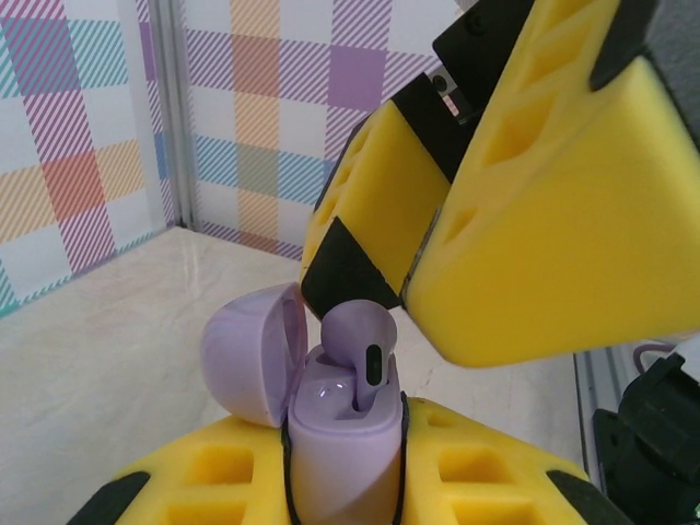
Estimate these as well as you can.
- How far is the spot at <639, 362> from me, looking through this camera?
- 0.57 metres
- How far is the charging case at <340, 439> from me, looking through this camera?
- 0.07 metres
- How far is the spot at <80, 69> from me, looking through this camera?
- 0.61 metres
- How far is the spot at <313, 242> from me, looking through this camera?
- 0.11 metres
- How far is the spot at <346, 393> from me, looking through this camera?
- 0.08 metres
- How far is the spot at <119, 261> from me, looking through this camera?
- 0.70 metres
